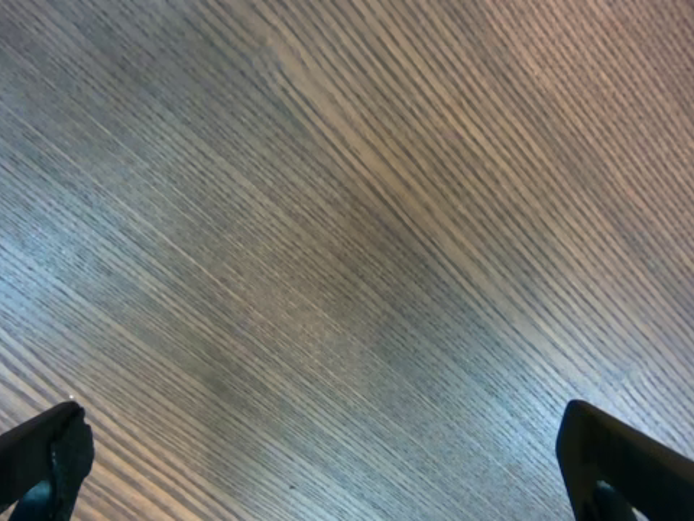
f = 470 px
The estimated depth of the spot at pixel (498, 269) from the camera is 157 mm.
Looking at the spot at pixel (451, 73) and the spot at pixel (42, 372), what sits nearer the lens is the spot at pixel (451, 73).
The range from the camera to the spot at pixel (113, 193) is 143 mm.
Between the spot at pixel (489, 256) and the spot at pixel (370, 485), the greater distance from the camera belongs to the spot at pixel (370, 485).
